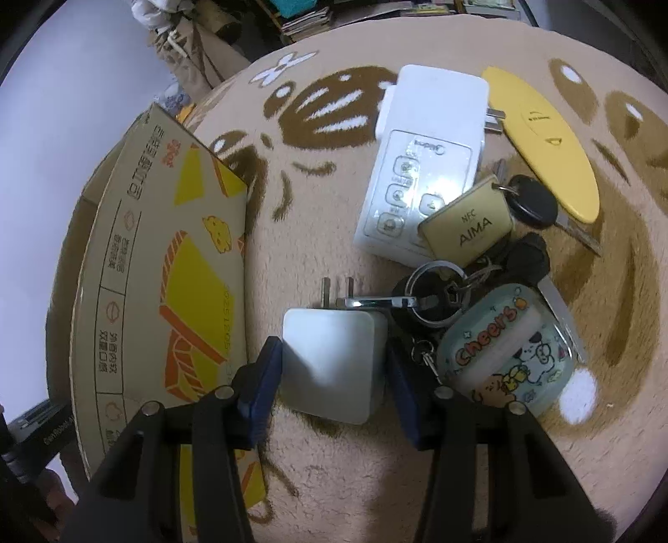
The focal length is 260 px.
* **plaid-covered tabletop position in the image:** No plaid-covered tabletop in view.
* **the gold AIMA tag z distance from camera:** 3.9in.
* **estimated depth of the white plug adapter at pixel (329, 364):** 4.0in.
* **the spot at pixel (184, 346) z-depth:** 4.2in.
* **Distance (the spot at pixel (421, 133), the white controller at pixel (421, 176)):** 0.8in.
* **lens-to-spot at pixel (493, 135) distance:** 4.7in.
